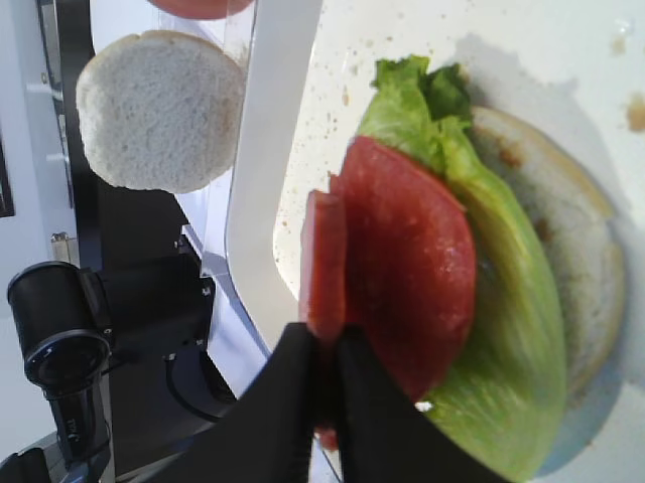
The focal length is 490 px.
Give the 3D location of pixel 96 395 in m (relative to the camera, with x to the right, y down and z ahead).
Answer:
(-0.226, 0.168, 0.490)

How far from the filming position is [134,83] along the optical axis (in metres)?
0.22

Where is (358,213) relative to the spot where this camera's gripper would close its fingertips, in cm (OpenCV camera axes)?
(0.9, -3.6, 1.6)

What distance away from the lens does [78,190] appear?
31.94 inches

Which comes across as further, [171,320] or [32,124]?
[32,124]

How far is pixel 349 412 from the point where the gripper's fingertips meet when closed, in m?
0.04

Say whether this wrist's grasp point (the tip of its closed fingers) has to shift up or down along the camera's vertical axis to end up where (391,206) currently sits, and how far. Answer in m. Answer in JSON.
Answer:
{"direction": "up", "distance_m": 0.038}

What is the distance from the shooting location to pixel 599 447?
0.13m

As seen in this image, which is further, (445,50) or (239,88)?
(239,88)

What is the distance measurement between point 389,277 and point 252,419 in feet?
0.20

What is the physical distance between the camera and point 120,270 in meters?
0.45

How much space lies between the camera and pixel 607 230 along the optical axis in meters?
0.11

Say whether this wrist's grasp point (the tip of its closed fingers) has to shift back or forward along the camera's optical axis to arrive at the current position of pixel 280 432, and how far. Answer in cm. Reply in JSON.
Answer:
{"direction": "back", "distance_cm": 4.6}

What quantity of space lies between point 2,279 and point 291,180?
165.6cm

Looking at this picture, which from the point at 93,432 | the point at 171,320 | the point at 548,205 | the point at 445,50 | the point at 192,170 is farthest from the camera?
the point at 93,432

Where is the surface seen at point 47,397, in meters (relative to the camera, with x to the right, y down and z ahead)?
(-0.246, 0.153, 0.440)

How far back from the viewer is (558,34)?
11.9cm

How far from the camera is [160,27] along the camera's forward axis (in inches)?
14.47

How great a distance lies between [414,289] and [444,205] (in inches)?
0.90

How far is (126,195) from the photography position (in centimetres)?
83.3

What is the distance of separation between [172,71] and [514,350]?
189mm

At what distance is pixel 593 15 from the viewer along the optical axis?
11.2 centimetres

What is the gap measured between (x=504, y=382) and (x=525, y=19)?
0.09 meters

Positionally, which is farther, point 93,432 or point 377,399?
point 93,432

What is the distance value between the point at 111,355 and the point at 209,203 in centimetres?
18.1

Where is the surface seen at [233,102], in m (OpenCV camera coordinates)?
(-0.047, -0.063, 0.250)

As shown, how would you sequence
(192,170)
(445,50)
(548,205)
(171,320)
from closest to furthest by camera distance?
(548,205) < (445,50) < (192,170) < (171,320)
